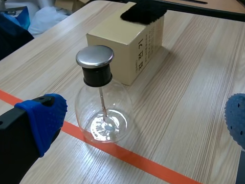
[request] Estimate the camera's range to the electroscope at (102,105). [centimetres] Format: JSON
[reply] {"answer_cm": 29}
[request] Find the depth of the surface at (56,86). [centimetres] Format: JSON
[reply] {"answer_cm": 45}
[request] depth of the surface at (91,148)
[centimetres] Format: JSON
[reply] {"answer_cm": 34}
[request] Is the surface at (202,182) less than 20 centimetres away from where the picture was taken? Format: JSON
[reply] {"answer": false}
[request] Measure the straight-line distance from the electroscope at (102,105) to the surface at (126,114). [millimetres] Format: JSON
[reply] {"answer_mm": 46}
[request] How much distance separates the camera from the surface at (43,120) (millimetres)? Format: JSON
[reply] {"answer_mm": 93}
